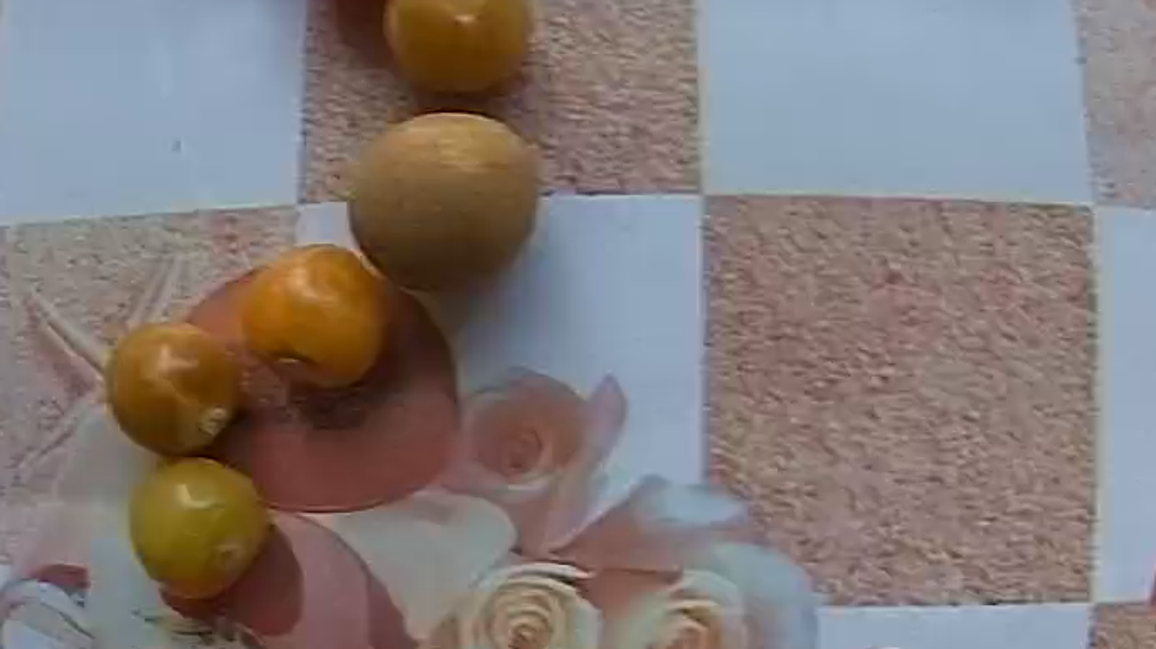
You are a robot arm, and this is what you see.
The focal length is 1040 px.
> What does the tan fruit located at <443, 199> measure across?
3 cm
